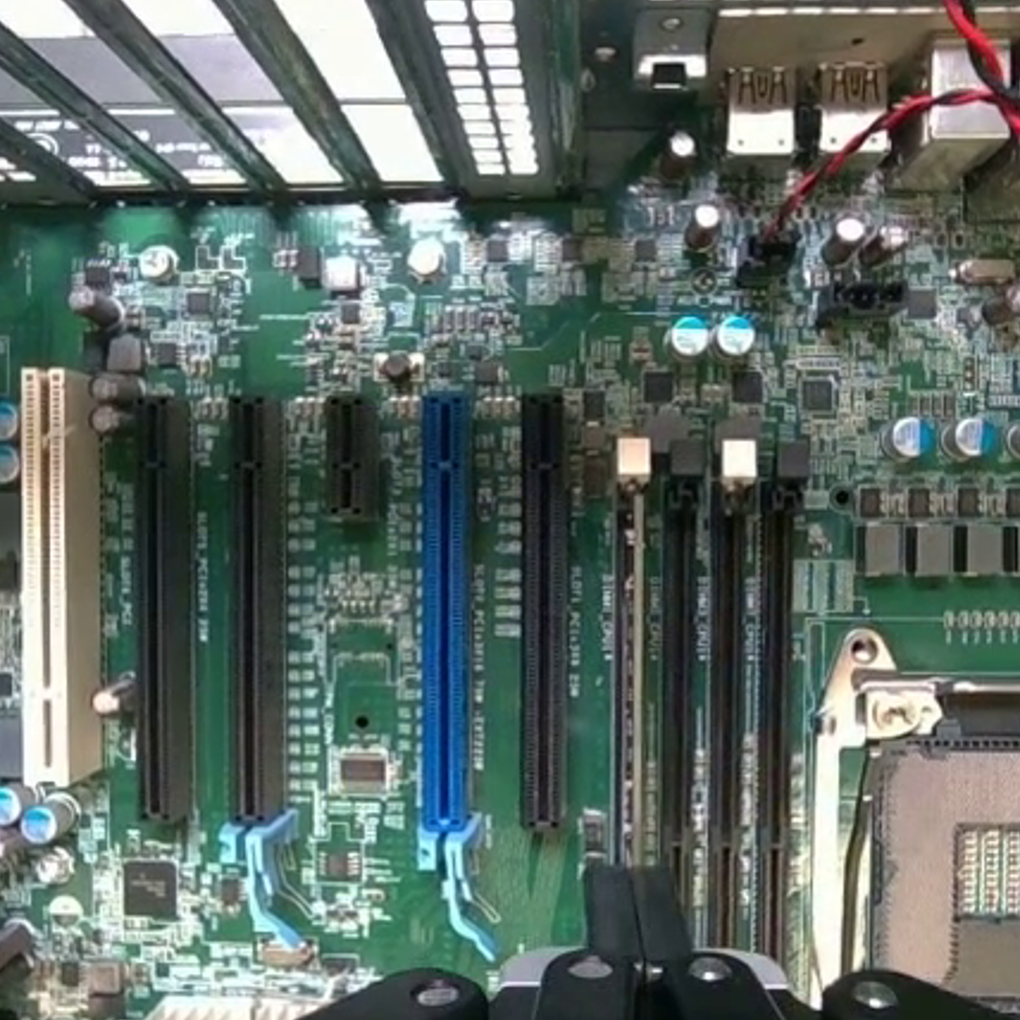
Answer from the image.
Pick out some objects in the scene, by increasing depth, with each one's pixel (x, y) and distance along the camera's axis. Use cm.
- white PCI slot: [60, 451]; 18.9 cm
- blue and silver capacitor: [966, 437]; 19.0 cm
- blue and silver capacitor: [906, 439]; 19.0 cm
- blue and silver capacitor: [687, 339]; 19.1 cm
- black RAM slot: [544, 427]; 19.2 cm
- black RAM slot: [351, 420]; 19.3 cm
- black PCIe slot: [163, 480]; 19.6 cm
- black PCIe slot: [728, 523]; 19.8 cm
- blue and silver capacitor: [48, 821]; 19.8 cm
- black PCIe slot: [258, 542]; 19.8 cm

